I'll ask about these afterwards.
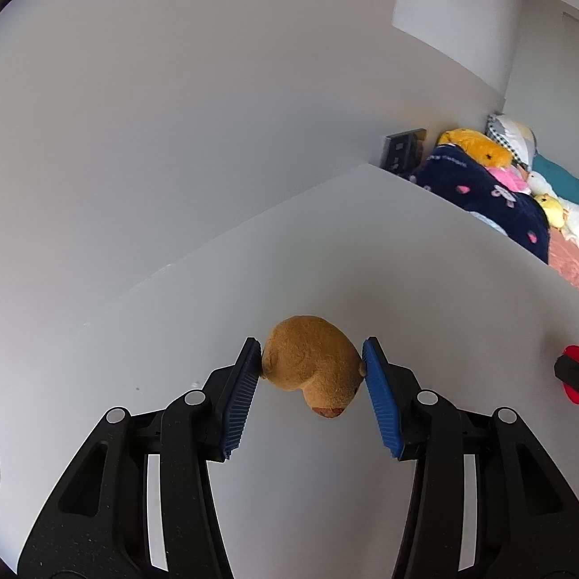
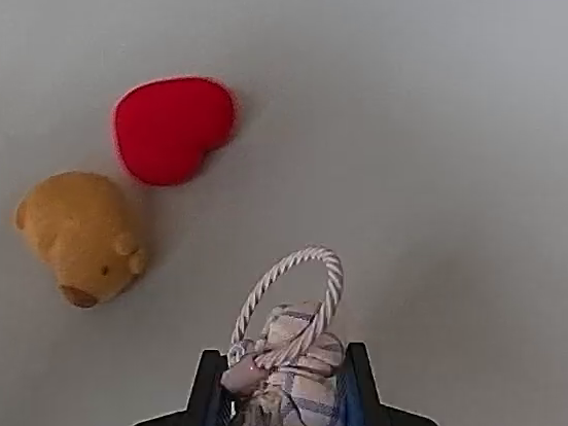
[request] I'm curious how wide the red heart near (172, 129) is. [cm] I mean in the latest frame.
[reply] 4.6 cm
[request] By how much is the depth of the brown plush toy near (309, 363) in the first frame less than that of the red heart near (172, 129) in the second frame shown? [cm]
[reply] 12.2 cm
